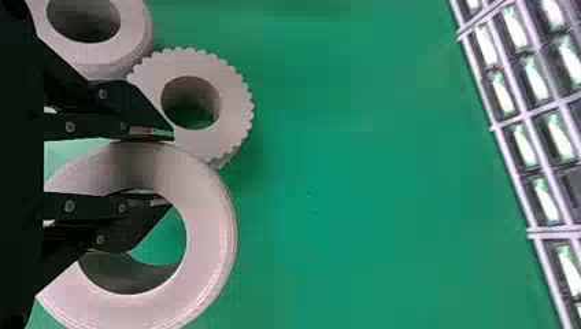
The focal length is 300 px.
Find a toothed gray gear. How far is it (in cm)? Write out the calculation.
Pixel: (213, 143)
Edge pixels: (163, 49), (236, 150)
Size in the image = sqrt((236 - 163)^2 + (150 - 49)^2) = 125 px
Physical size ≈ 10.5 cm
Distance from the camera = focal length * physical size / size in the image = 300 * 10.5 / 125 = 25.2 cm
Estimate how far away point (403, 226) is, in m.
0.352
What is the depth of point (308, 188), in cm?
32.1
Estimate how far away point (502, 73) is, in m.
0.429
